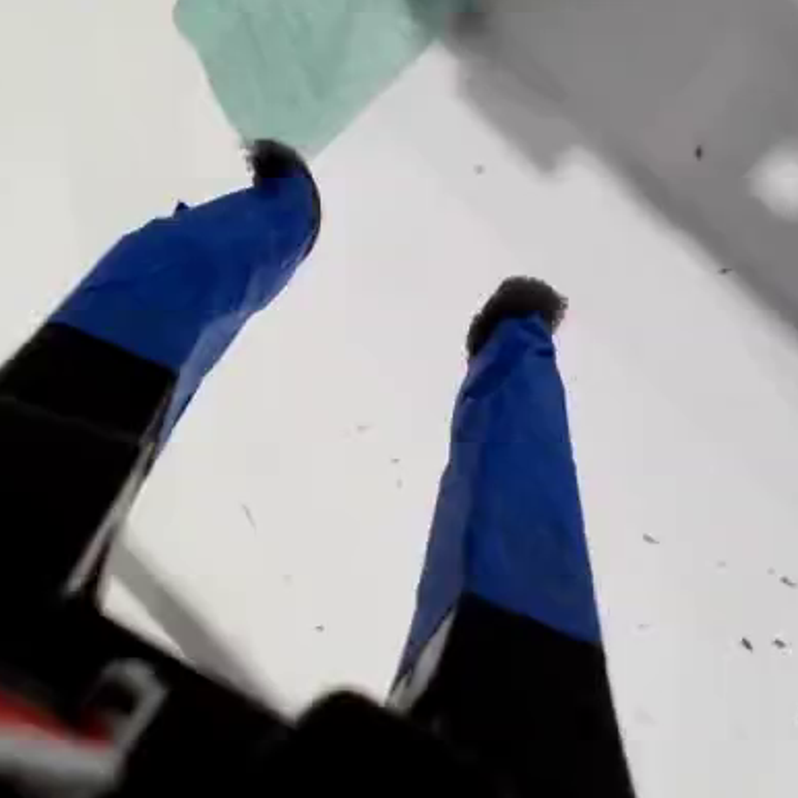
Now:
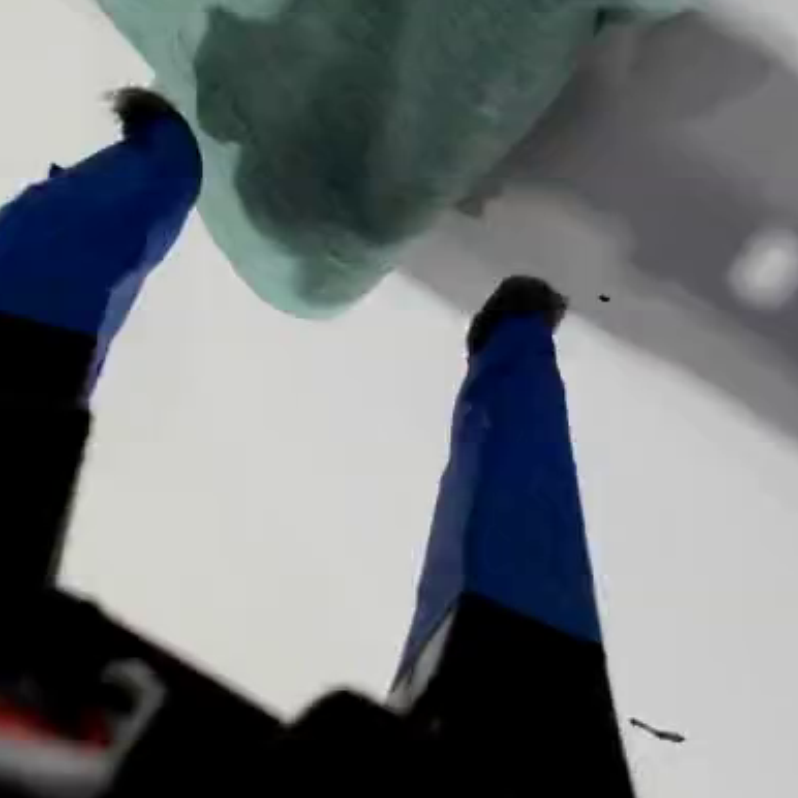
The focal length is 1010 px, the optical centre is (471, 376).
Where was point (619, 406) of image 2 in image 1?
[549, 193]
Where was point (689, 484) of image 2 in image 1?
[590, 252]
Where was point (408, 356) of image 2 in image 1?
[407, 155]
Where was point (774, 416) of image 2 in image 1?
[647, 198]
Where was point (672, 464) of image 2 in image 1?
[580, 237]
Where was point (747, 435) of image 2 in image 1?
[630, 213]
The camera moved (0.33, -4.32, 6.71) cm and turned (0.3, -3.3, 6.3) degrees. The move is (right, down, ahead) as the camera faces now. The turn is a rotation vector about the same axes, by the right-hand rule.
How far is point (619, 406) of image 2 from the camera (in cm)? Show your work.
In image 1: (549, 193)
Lens distortion: small
Without the rotation = (549, 193) rotated by (-0.3, 3.3, -6.3) degrees = (587, 187)
Shift in y = 187 - 406 = -219 px
Pixels from centre = 187 - 376 = -189 px
Depth = (focal length * move down - pixels from centre * move ahead) / shift = (1010 * (-4.32) - (-189) * 6.71) / (-219) = (-4363.2 - (-1268.19)) / (-219) = -3095.01 / (-219) = 14.1 cm
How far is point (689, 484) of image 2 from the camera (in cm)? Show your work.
In image 1: (590, 252)
Lens distortion: small
Without the rotation = (590, 252) rotated by (-0.3, 3.3, -6.3) degrees = (635, 241)
Shift in y = 241 - 484 = -243 px
Pixels from centre = 241 - 376 = -135 px
Depth = (focal length * move down - pixels from centre * move ahead) / shift = (1010 * (-4.32) - (-135) * 6.71) / (-243) = (-4363.2 - (-905.85)) / (-243) = -3457.35 / (-243) = 14.2 cm
